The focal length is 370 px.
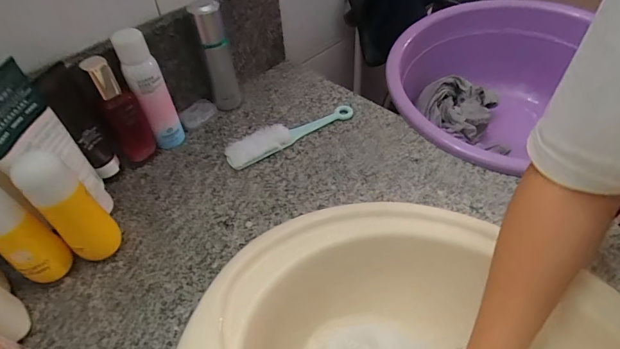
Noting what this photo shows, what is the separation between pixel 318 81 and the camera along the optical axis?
662mm

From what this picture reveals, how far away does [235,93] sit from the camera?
2.126 feet

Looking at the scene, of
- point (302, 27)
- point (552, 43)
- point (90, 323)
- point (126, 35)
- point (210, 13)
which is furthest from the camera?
point (302, 27)

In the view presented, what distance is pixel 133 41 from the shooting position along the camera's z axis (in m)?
0.455

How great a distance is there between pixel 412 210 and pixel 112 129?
15.74 inches

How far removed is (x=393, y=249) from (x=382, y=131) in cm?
19.6

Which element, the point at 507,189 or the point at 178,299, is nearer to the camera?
the point at 178,299

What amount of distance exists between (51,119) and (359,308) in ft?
1.359

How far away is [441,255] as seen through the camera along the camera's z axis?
1.474 feet

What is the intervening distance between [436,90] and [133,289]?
61.8 cm

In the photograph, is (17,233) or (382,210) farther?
(382,210)

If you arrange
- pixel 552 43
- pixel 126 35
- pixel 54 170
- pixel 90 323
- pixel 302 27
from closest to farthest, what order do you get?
1. pixel 54 170
2. pixel 90 323
3. pixel 126 35
4. pixel 552 43
5. pixel 302 27

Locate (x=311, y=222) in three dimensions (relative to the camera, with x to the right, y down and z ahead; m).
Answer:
(0.002, 0.058, 0.447)

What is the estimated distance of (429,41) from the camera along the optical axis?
72.6 cm

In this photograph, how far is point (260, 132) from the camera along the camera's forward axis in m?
0.547

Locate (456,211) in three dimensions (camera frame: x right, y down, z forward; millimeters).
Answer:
(181, 46, 462)

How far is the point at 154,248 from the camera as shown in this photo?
0.449 m

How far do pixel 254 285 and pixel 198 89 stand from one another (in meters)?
0.345

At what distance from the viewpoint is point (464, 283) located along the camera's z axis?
17.97 inches

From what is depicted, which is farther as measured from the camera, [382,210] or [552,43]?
[552,43]

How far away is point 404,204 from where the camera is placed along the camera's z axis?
0.463 metres

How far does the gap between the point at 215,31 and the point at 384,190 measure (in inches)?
12.98

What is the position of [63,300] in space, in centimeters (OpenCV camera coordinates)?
(-27.1, 13.8, 40.9)
